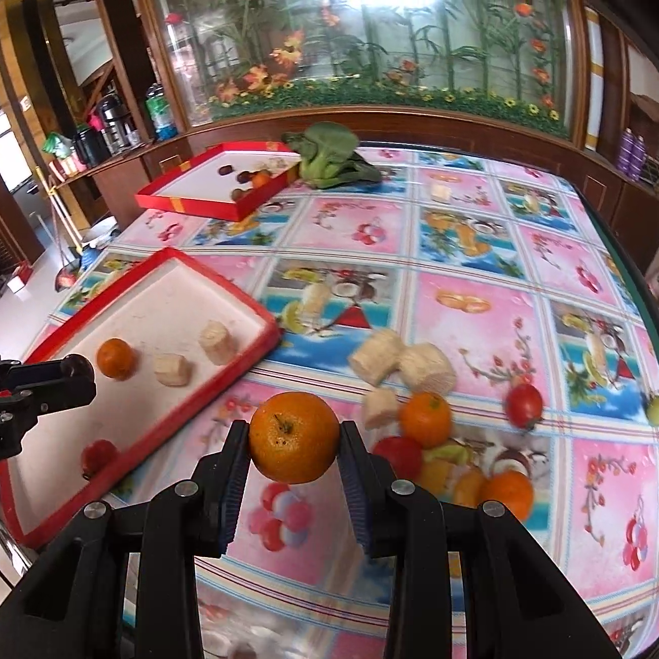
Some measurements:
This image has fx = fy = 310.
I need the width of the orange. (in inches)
1.3 inches
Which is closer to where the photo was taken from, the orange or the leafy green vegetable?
the orange
